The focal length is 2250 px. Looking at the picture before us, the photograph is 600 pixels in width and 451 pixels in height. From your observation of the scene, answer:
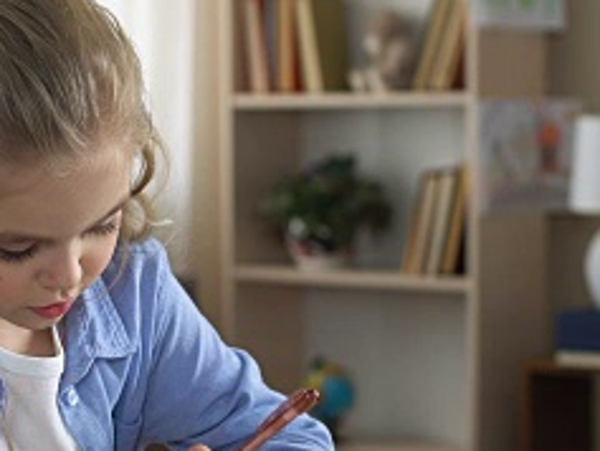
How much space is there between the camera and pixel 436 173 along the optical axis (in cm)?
522

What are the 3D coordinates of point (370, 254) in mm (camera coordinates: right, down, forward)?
(174, 72, 5537)

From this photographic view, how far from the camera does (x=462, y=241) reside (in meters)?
5.21

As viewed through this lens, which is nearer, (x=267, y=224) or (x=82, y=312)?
(x=82, y=312)

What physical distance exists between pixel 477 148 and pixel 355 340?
82cm

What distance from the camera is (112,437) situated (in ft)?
6.51

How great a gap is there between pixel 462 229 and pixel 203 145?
0.73 metres

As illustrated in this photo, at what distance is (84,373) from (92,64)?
0.93 ft

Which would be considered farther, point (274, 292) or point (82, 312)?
point (274, 292)

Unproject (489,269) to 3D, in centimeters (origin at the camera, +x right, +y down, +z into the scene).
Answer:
(43, 10, 515)

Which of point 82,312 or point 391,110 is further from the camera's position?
point 391,110

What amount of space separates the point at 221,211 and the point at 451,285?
69cm

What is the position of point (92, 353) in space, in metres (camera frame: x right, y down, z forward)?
(-0.18, 0.11, 1.95)

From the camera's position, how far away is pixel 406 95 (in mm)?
5152

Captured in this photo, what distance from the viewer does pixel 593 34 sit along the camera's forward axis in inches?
209

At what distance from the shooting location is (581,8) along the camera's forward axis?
532 centimetres

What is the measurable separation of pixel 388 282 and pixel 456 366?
0.38 metres

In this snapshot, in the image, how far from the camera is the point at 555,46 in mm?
5365

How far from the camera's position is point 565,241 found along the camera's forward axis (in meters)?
5.44

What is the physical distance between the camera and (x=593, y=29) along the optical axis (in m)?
5.31

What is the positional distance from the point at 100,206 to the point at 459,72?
11.2 ft
